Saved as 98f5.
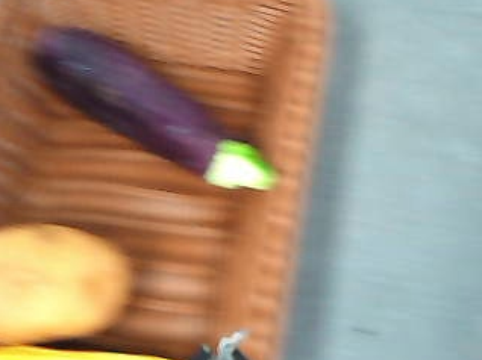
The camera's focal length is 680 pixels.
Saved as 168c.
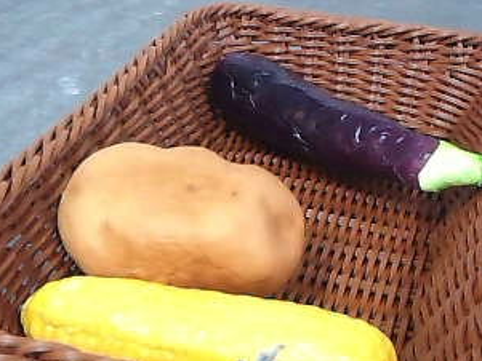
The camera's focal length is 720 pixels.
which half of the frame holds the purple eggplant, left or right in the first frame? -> Left.
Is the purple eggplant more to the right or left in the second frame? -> Right.
